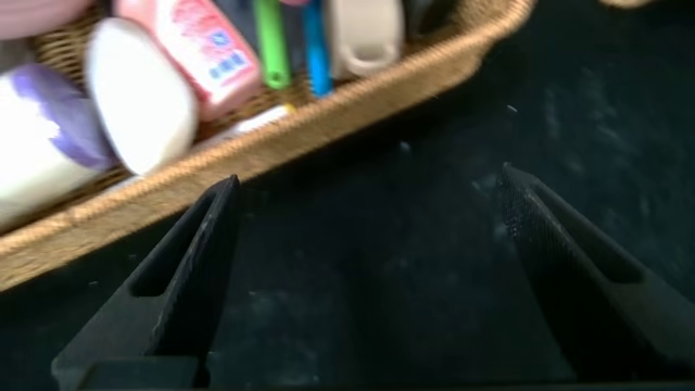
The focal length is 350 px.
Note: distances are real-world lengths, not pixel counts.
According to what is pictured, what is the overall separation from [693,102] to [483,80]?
6.27 inches

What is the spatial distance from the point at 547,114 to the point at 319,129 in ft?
0.557

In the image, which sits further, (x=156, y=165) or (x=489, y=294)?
(x=489, y=294)

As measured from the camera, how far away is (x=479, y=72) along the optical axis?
0.846 feet

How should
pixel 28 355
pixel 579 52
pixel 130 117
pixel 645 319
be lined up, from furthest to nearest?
pixel 579 52 → pixel 28 355 → pixel 130 117 → pixel 645 319

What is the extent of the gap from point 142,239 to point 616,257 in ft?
0.811

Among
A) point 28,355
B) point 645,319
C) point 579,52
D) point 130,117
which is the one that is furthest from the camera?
point 579,52

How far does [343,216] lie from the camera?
0.238m

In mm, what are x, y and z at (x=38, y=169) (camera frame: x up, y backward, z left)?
(12, -175, 152)

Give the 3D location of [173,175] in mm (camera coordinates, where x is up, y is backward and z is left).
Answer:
(9, -170, 82)

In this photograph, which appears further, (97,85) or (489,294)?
(489,294)

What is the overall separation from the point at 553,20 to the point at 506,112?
8.7 centimetres

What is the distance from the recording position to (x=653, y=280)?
0.073m

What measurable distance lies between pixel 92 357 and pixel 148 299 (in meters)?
0.014

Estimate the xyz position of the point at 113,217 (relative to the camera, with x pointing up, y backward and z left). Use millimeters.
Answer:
(-13, -190, 124)

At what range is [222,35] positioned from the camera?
21.0 cm

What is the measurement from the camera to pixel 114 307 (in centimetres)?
7.3

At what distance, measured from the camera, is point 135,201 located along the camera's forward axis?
0.171 m

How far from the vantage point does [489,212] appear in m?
0.242

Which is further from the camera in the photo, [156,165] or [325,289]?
[325,289]

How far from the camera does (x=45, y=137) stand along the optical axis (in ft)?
0.554

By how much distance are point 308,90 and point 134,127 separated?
0.109 metres

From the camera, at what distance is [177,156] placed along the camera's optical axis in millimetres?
203
